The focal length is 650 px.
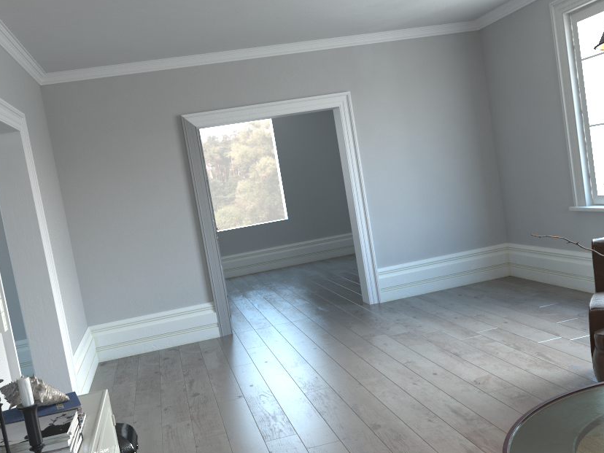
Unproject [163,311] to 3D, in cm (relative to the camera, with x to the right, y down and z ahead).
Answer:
(-136, 83, 629)

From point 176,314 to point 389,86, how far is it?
317 centimetres

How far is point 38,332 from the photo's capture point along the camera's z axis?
15.0 ft

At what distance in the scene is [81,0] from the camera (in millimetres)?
4030

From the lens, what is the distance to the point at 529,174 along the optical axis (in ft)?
21.2

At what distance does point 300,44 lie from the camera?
6.42 m

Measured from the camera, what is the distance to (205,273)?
6.37 m

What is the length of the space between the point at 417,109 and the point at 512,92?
0.95 meters

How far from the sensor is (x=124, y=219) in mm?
6175

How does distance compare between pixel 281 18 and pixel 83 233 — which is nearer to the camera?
pixel 281 18

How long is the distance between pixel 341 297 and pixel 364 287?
1.87 ft

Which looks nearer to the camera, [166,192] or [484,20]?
[166,192]

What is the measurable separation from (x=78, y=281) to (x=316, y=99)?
9.57 ft

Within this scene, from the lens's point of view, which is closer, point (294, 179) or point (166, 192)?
point (166, 192)

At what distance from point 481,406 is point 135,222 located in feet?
12.5

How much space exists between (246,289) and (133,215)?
3.05 metres

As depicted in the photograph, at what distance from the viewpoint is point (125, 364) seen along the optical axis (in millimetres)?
5899

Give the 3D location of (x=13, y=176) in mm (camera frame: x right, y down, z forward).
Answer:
(-2014, -346, 4495)

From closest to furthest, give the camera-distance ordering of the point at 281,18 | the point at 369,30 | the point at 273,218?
the point at 281,18
the point at 369,30
the point at 273,218

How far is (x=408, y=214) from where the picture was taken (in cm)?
683

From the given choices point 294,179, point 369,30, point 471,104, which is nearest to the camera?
point 369,30

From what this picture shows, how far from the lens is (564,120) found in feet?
18.8

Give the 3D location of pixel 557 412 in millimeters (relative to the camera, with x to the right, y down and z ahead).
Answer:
(894, 651, 2265)
